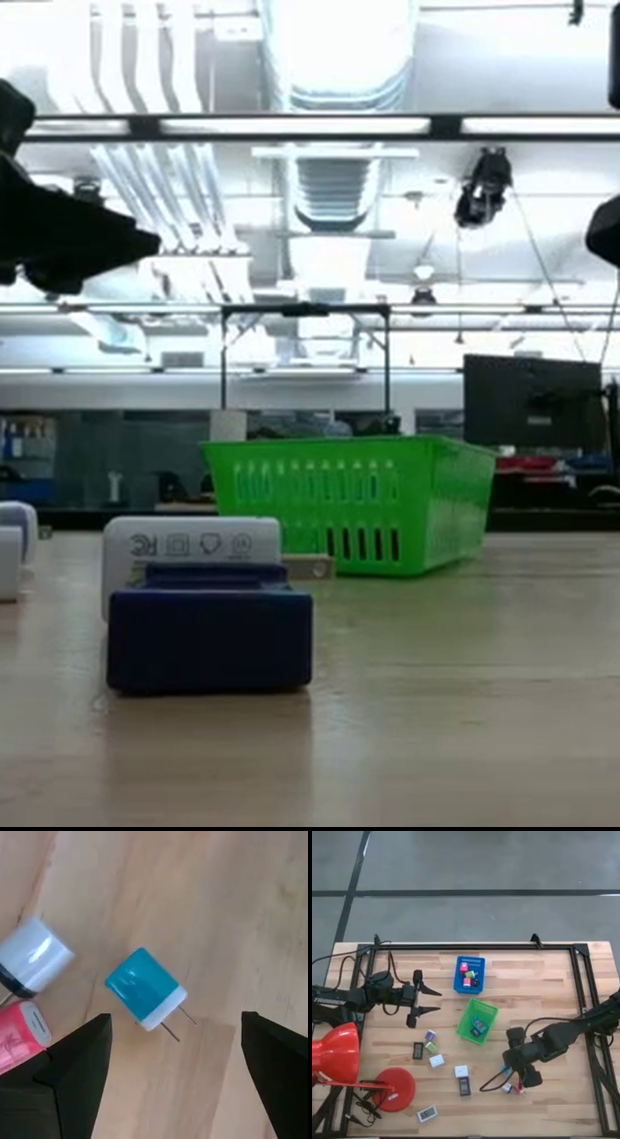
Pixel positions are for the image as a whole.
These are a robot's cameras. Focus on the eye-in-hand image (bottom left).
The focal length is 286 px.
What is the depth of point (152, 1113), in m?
0.169
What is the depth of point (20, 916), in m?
0.171
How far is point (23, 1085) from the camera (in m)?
0.058
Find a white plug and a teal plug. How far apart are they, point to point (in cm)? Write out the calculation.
White plug: pixel (28, 956), depth ≈ 14.3 cm
Teal plug: pixel (143, 990), depth ≈ 14.3 cm
Difference across the image ≈ 6.1 cm
Depth difference = 14.3 - 14.3 = 0.0 cm
Distance = √(difference across the image² + depth difference²) = √(6.1² + 0.0²) = 6.1 cm
